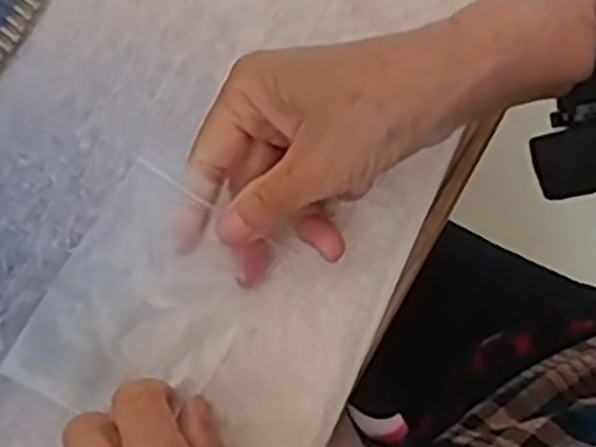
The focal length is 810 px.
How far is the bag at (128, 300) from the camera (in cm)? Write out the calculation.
Edge pixels: (211, 203), (75, 412)
True span ~ 10.9 cm
Span in pixels = sqrt((211 - 75)**2 + (412 - 203)**2) = 249 px
Distance = focal length * true span / span in pixels = 810 * 10.9 / 249 = 35.5 cm
